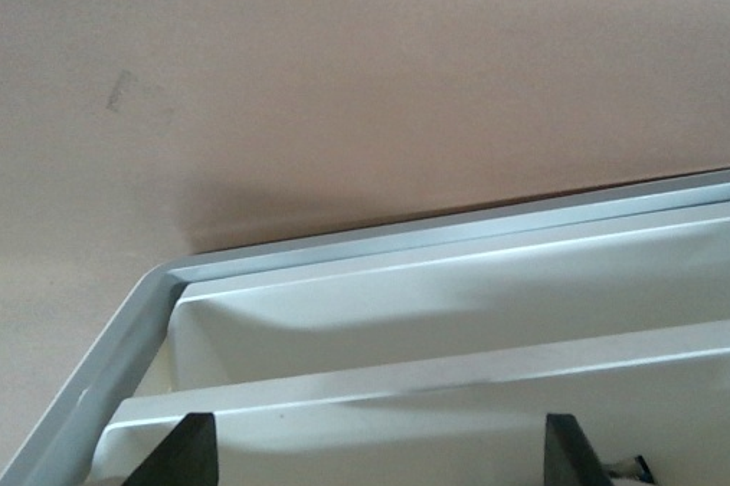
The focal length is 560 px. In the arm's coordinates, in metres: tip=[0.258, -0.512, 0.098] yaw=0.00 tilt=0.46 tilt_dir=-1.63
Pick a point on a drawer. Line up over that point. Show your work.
Drawer: pixel (498, 365)
Where the gripper would land: (384, 408)
Error right in the image: about 0.036 m
Error up in the image: about 0.015 m
Image right, in the arm's axes = (cos(yaw), sin(yaw)) = (cos(0.00), sin(0.00)) = (1.000, 0.000)
Image up, in the arm's axes = (-sin(yaw), cos(yaw)) = (0.000, 1.000)
Move = error right * image right + error up * image up = 0.036 * (1.000, 0.000) + 0.015 * (0.000, 1.000) = (0.036, 0.015) m
Target = tip + move = (0.258, -0.512) + (0.036, 0.015) = (0.294, -0.497) m
Distance to move = sqrt(0.036^2 + 0.015^2) = 0.039 m
Lined up before the move (within 0.02 m)? 0.039 >= 0.02, so no
